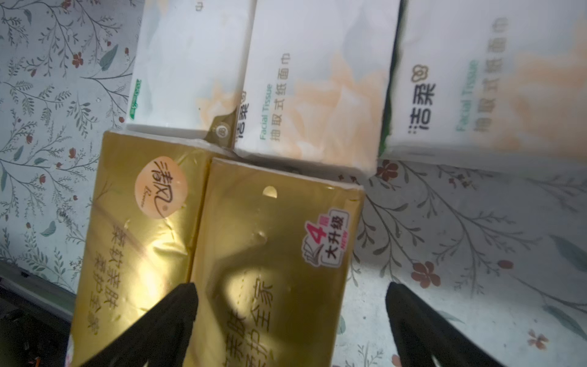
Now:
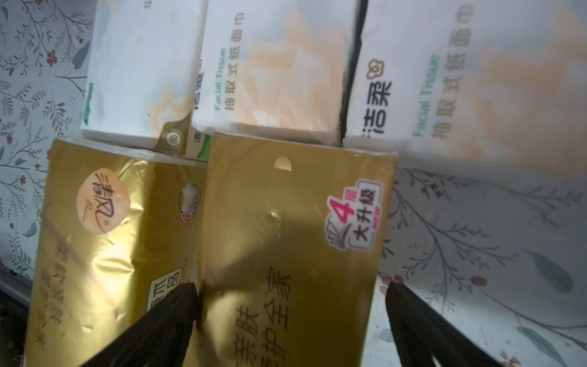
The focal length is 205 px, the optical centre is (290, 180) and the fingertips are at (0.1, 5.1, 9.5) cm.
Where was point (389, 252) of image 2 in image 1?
[420, 240]
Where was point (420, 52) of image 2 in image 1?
[461, 58]
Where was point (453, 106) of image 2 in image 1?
[493, 104]
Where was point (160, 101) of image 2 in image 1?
[210, 96]
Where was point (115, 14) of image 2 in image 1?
[166, 15]
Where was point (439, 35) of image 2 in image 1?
[477, 43]
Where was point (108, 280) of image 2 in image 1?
[165, 263]
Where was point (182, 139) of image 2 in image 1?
[229, 132]
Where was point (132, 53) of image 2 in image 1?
[182, 52]
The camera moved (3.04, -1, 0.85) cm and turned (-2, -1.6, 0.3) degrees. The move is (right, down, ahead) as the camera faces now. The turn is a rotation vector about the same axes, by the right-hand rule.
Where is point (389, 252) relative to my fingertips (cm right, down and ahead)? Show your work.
Match in image 1: (420, 240)
Lens distortion: small
Without the rotation = (420, 240) rotated by (2, 1.6, -0.3) degrees = (427, 233)
Disparity in x = 427 − 389 = 38 px
Pixels from centre = 427 − 290 = 137 px
Depth = (focal length × move right − pixels from centre × move ahead) / disparity = (205 × 3.04 − 137 × 0.85) / 38 = (623.2 − 116.45) / 38 = 506.75 / 38 = 13.3 cm
Right of the camera ≈ 6.4 cm
Down from the camera ≈ 4.4 cm
Offset = (right, down, depth) − fingertips = (6.4, 4.4, 13.3) − (0.1, 5.1, 9.5) = (6.3, -0.7, 3.8) cm
Between the fingers? no
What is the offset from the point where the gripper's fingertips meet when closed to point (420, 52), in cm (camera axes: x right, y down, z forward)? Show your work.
Match in image 1: (461, 58)
Lens distortion: small
Without the rotation = (461, 58) rotated by (2, 1.6, -0.3) degrees = (474, 44)
Disparity in x = 474 − 420 = 54 px
Pixels from centre = 474 − 290 = 184 px
Depth = (focal length × move right − pixels from centre × move ahead) / disparity = (205 × 3.04 − 184 × 0.85) / 54 = (623.2 − 156.4) / 54 = 466.8 / 54 = 8.6 cm
Right of the camera ≈ 5.5 cm
Down from the camera ≈ -5.0 cm
Offset = (right, down, depth) − fingertips = (5.5, -5.0, 8.6) − (0.1, 5.1, 9.5) = (5.4, -10.1, -0.9) cm
Between the fingers? no
